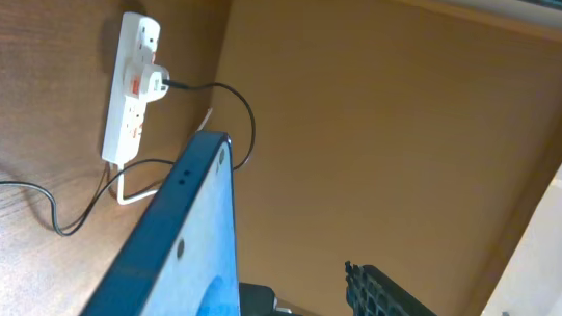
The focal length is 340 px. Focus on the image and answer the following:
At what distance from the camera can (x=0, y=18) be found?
273mm

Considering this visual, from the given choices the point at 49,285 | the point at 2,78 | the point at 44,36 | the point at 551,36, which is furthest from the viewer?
the point at 551,36

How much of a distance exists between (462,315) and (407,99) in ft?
1.816

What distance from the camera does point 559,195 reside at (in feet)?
7.528

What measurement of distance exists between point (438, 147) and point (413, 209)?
6.24 inches

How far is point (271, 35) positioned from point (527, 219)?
715 mm

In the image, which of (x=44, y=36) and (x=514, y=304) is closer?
(x=44, y=36)

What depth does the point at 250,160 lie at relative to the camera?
0.861 m

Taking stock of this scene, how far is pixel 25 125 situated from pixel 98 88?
0.357ft

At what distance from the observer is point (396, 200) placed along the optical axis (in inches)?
32.25

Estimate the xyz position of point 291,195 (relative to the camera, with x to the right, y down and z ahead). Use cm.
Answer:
(2.5, 9.7, 86.1)

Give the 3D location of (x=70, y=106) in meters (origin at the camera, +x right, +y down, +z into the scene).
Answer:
(-0.244, -0.059, 0.381)

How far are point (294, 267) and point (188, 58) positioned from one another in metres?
0.586

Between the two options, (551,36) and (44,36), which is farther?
(551,36)

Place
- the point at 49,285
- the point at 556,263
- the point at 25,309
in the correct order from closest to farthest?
the point at 25,309, the point at 49,285, the point at 556,263

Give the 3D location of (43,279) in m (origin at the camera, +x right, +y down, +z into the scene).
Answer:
(-0.311, 0.158, 0.426)

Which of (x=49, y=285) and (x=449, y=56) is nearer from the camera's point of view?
(x=49, y=285)

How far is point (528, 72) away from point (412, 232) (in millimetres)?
429

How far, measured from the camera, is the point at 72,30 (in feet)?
1.152

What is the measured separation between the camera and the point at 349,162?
820 millimetres

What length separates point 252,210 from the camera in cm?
88.7

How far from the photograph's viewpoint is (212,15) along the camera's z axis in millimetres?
706

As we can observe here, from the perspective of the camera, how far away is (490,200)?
785 millimetres
